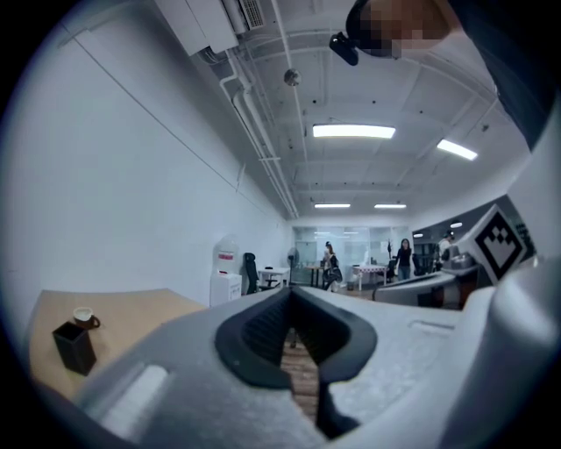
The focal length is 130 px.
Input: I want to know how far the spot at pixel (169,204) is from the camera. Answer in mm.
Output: 1004 mm
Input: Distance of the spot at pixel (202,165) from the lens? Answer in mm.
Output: 1375 mm
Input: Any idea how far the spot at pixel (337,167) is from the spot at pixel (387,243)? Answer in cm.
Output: 369 cm
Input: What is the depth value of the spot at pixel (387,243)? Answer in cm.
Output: 453 cm
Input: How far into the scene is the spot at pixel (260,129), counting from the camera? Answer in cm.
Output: 160 cm
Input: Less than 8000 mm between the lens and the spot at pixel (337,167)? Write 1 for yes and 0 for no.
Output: 1
